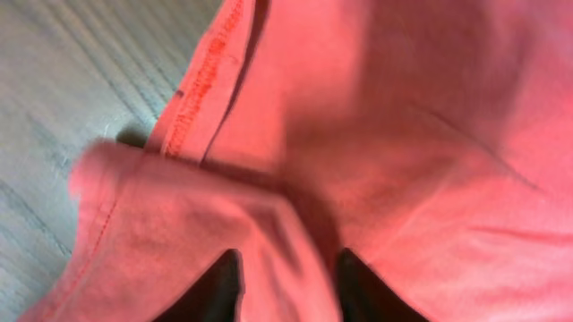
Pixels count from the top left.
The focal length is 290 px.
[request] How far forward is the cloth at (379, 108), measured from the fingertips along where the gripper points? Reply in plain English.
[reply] The forward offset of the cloth at (379, 108) from the gripper's fingertips along the approach axis is 7.0 cm.
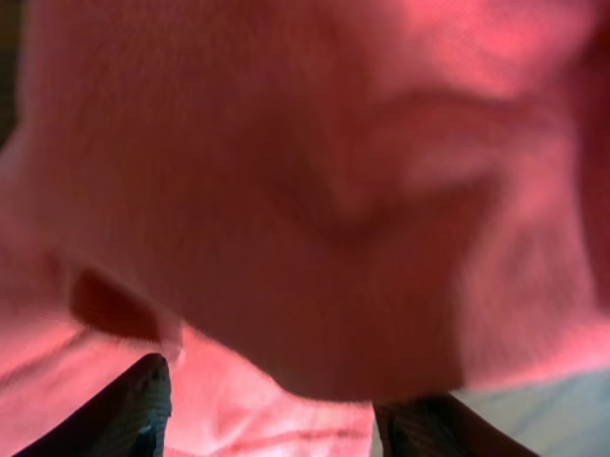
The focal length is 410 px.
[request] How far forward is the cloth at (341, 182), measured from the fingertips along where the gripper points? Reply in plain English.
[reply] The forward offset of the cloth at (341, 182) from the gripper's fingertips along the approach axis is 5.6 cm.
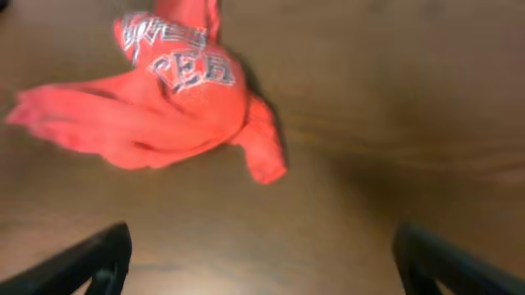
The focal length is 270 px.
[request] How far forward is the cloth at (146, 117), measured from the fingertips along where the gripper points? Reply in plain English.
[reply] The forward offset of the cloth at (146, 117) from the gripper's fingertips along the approach axis is 25.0 cm.
